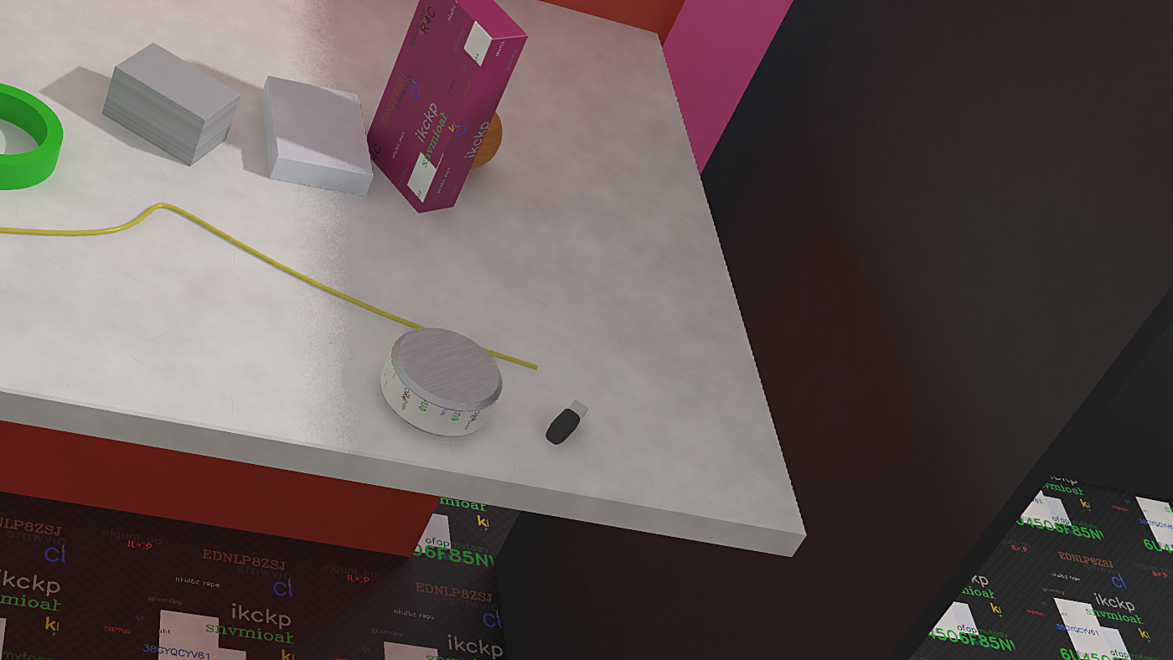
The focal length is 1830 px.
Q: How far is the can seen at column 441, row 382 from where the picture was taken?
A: 131 centimetres
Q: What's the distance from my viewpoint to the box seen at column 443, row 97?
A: 146 centimetres
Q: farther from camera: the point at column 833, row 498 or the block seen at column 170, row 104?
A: the point at column 833, row 498
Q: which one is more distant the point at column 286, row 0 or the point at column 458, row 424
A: the point at column 286, row 0
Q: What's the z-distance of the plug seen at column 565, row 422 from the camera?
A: 136 centimetres
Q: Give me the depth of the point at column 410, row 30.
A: 147 centimetres
